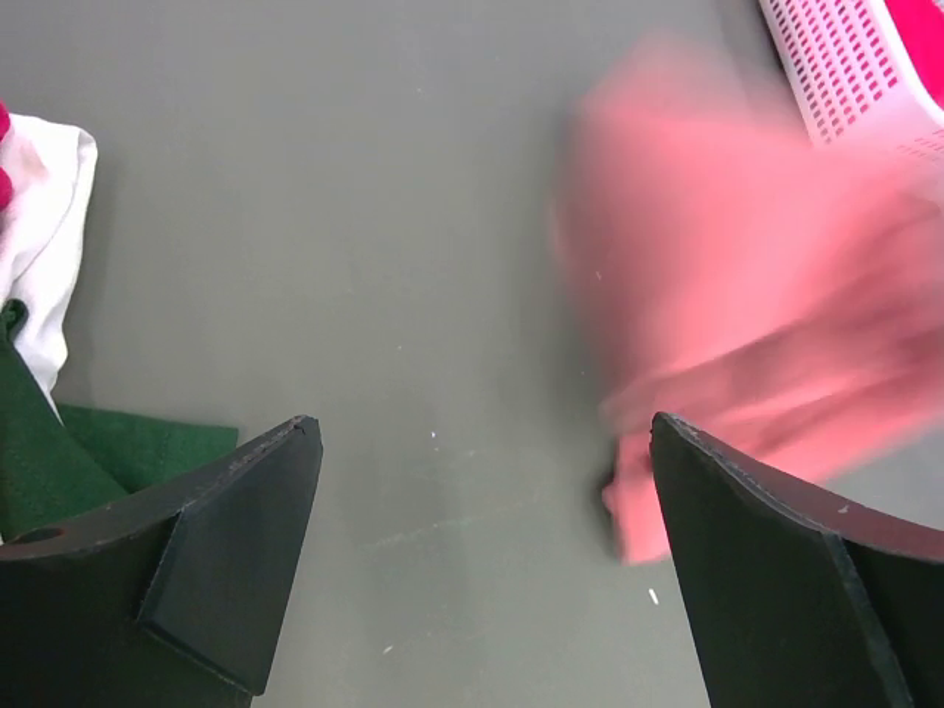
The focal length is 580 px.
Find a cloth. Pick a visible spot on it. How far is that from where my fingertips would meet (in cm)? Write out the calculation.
Where the fingertips would meet: pixel (483, 429), depth ≈ 14.9 cm
Cloth: pixel (47, 158), depth ≈ 21.2 cm
Forward = object depth − fingertip depth = 21.2 − 14.9 = 6.3 cm
Right of the fingertips ≈ -16.2 cm
Down from the fingertips ≈ -9.2 cm
Total distance = √(forward² + right² + down²) = √(6.3² + (-16.2)² + (-9.2)²) = 19.7 cm
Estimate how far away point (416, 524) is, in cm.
25.5
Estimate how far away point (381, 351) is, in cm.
27.7
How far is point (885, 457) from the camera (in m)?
0.42
